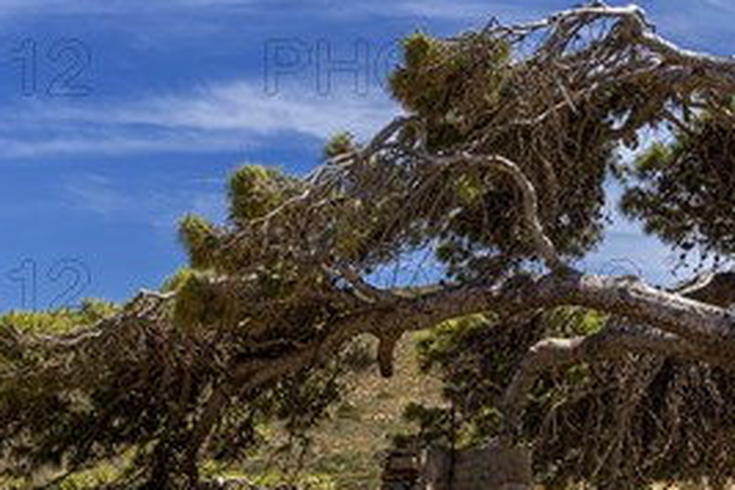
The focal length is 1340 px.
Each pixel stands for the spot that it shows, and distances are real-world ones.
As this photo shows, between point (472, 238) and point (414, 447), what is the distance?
2.64 metres

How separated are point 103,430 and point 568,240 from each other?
618cm

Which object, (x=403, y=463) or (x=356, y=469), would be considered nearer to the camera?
(x=403, y=463)

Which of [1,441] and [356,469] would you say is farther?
[356,469]

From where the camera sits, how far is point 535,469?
18344mm

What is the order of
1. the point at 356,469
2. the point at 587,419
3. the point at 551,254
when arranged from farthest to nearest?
the point at 356,469 > the point at 587,419 > the point at 551,254

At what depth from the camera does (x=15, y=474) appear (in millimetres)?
16142

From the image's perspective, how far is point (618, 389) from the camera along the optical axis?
17.1 metres

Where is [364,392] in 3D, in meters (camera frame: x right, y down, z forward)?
(-0.03, 4.70, 43.67)

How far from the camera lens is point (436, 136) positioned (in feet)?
49.8

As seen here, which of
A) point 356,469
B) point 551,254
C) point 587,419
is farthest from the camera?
point 356,469

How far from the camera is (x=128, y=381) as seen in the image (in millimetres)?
16283

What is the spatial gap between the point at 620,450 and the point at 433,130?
4859mm

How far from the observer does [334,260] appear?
14338mm

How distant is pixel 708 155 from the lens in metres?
17.3

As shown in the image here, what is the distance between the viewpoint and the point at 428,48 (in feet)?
47.7

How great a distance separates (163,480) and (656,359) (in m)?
6.13

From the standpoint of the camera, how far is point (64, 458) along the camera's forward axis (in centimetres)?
1852

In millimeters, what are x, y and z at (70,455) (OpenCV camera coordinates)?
(-3517, 2500, 16851)

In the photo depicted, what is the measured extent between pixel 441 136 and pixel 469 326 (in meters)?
3.73

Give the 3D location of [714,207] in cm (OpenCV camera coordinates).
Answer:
(459, -48, 1736)

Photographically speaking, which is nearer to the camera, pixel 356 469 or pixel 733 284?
pixel 733 284

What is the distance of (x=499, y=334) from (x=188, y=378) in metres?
4.28
